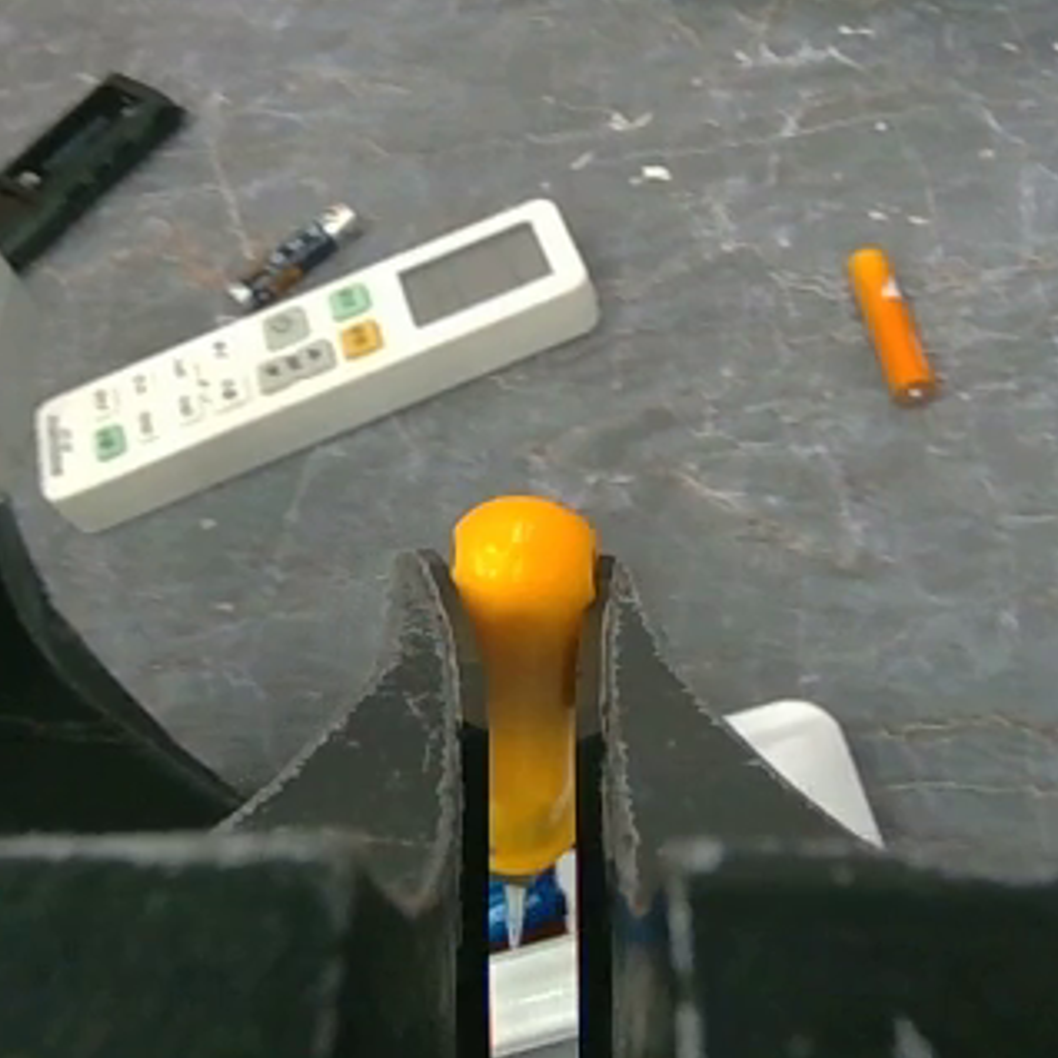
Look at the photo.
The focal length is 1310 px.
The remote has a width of 4 cm.
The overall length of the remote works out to 15 cm.
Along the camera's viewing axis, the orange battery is 31 cm out.
